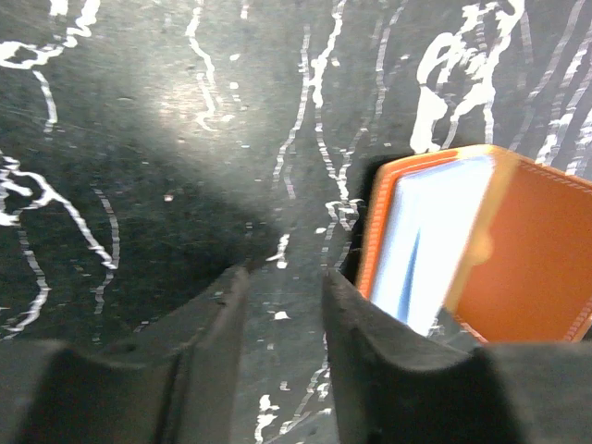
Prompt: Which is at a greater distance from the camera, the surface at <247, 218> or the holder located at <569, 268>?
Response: The holder located at <569, 268> is the farther one.

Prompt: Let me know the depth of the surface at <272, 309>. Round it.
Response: I'd estimate 7 inches.

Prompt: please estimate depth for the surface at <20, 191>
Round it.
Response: Roughly 4 inches.

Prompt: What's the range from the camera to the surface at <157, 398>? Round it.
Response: It's roughly 2 inches from the lens.

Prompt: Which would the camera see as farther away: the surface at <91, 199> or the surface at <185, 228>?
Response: The surface at <185, 228> is more distant.

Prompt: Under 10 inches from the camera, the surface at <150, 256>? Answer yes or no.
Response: yes

